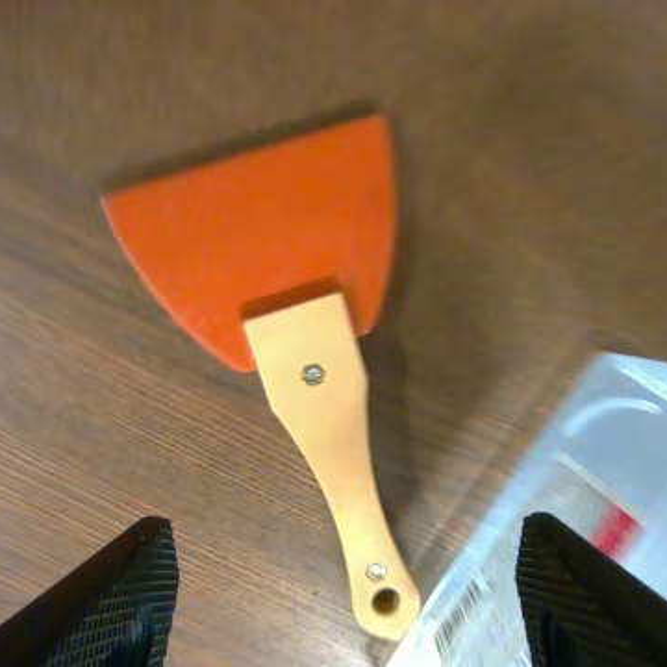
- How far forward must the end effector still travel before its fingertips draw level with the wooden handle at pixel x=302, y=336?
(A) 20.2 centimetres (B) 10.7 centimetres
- B
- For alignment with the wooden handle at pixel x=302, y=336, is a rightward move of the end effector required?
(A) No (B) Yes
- A
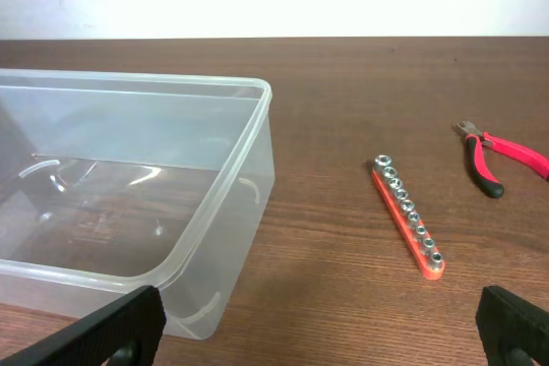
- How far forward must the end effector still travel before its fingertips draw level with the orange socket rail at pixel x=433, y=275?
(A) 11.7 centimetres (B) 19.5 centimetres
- A
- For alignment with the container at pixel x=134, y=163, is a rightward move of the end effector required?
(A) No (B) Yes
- A
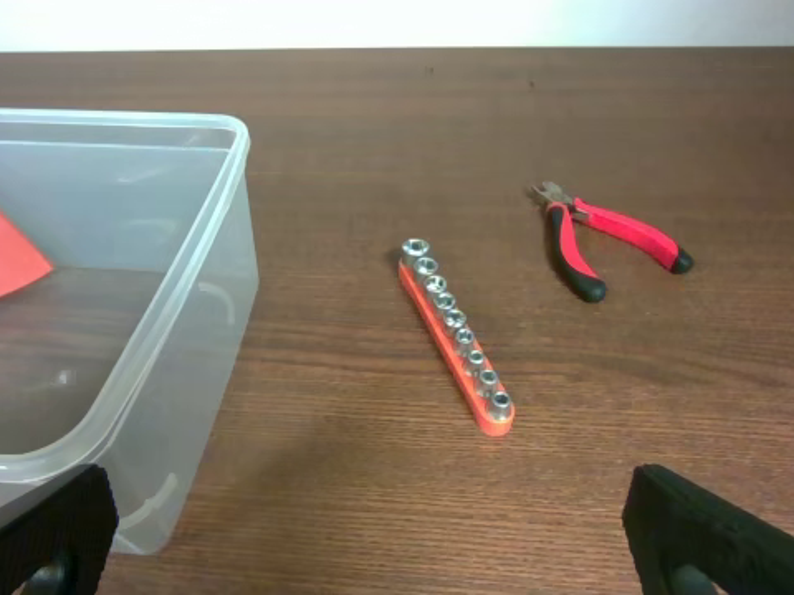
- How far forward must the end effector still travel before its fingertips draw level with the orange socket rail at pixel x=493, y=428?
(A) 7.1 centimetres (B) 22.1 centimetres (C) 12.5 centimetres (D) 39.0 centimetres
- C
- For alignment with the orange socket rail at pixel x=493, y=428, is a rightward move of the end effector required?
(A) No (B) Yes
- B
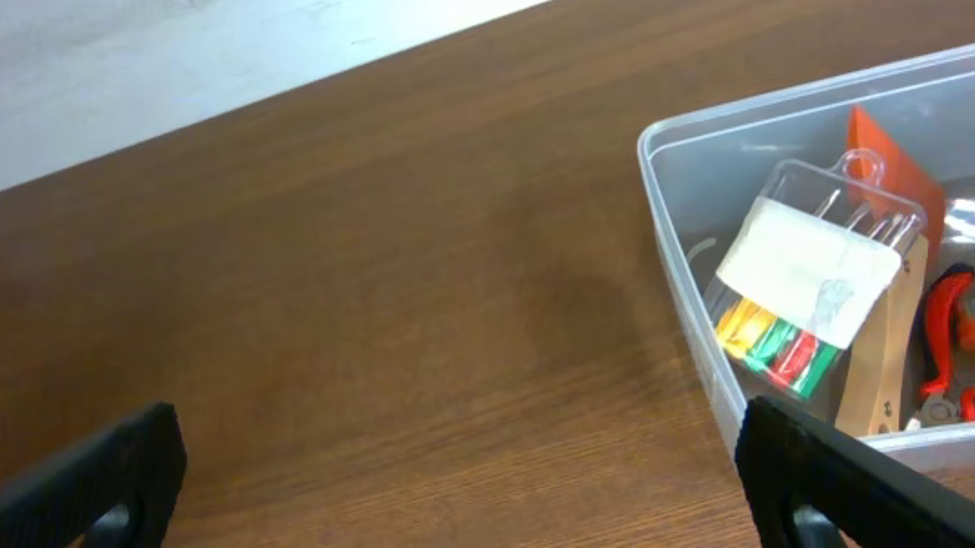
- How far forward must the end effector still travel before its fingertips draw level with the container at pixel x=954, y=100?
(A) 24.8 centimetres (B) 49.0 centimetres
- A
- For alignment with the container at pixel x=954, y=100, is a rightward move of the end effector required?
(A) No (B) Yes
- B
